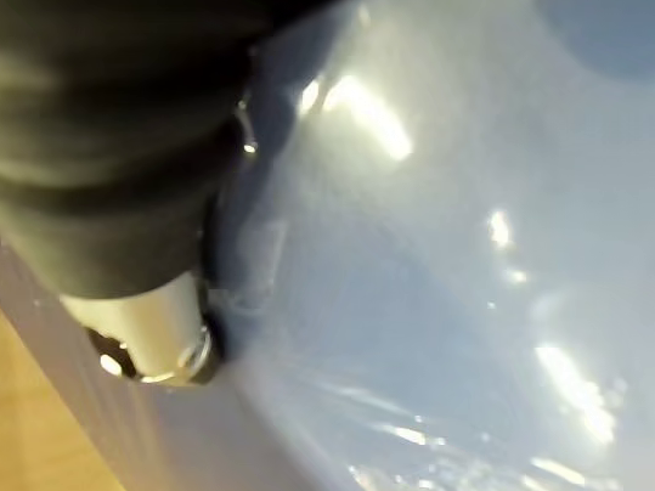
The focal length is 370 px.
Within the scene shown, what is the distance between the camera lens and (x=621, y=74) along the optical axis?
0.342 feet

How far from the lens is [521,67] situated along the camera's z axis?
0.12m

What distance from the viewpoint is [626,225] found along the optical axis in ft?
0.36

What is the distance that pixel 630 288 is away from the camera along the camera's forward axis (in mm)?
112

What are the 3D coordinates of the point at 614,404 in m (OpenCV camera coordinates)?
(0.101, 0.056, 0.122)

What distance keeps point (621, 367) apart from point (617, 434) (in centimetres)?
2.6

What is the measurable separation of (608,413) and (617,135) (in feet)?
0.31

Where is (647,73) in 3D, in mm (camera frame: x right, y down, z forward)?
(89, -48, 100)

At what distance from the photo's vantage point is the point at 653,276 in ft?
0.35

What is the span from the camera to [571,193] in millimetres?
116

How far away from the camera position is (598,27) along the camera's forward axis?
4.20 inches

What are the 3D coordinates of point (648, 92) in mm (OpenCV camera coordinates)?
(90, -43, 101)

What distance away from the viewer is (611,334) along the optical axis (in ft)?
0.39

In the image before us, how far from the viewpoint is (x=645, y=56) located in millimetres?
99

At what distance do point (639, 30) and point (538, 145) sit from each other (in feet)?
0.12

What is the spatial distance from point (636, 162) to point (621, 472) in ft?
0.35
